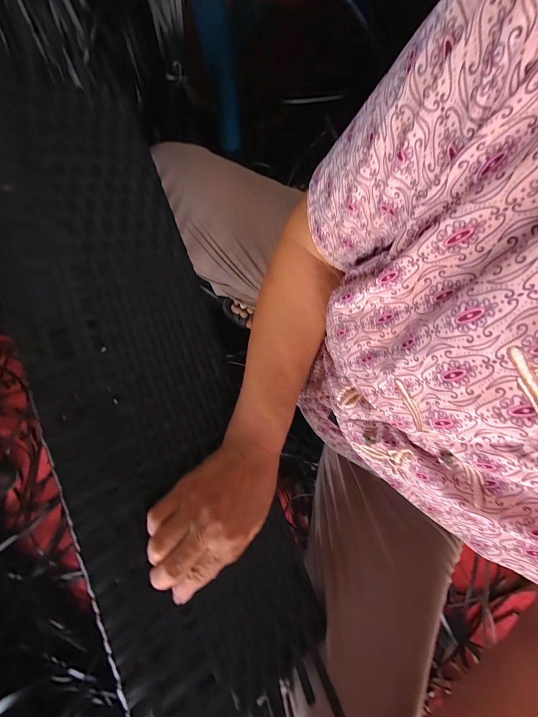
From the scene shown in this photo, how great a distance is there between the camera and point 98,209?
347 millimetres

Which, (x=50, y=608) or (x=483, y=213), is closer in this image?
(x=483, y=213)

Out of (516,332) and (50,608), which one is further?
(50,608)

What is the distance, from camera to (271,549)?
324 mm

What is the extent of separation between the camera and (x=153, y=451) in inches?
11.90

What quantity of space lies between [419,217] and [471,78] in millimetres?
58

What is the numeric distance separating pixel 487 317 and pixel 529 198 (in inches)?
1.93

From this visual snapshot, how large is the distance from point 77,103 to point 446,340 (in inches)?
18.76

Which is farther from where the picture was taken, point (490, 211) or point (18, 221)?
point (18, 221)

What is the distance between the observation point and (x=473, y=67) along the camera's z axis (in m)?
0.124

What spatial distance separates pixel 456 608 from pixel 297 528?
0.417 metres

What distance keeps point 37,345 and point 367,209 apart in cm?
30.1

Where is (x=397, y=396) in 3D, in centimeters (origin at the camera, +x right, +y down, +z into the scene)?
(8.8, 2.7, 20.8)

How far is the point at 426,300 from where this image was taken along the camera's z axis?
182 mm

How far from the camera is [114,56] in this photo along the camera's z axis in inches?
20.38

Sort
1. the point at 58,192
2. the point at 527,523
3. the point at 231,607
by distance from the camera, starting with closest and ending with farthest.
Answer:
the point at 527,523 → the point at 231,607 → the point at 58,192

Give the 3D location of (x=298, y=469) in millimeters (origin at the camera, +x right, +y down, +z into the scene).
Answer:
(74, 275, 760)

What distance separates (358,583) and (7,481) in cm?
85.0

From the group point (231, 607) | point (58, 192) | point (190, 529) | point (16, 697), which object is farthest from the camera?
point (16, 697)

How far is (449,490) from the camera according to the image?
20.6 centimetres

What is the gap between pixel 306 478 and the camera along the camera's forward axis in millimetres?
749

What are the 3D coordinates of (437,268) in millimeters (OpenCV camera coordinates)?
(93, -50, 168)

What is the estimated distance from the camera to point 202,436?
326 mm
